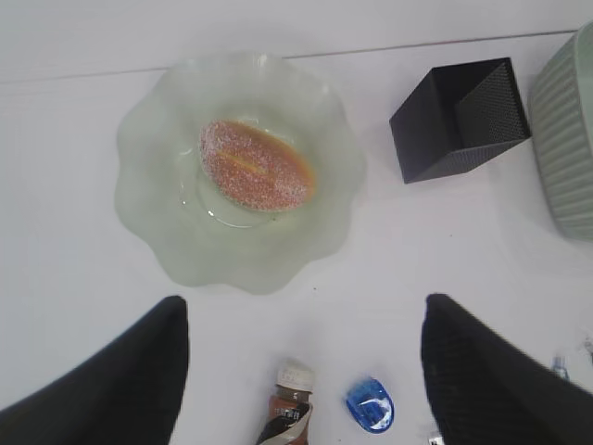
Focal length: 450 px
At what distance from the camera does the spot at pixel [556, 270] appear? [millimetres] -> Approx. 469 millimetres
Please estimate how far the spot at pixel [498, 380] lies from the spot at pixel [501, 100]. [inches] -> Approx. 14.7 inches
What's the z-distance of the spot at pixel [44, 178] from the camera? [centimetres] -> Approx. 43.3 centimetres
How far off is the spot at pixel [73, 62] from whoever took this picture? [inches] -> Approx. 17.9 inches
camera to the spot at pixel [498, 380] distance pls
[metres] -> Approx. 0.080 metres
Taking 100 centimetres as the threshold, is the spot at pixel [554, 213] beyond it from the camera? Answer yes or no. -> No
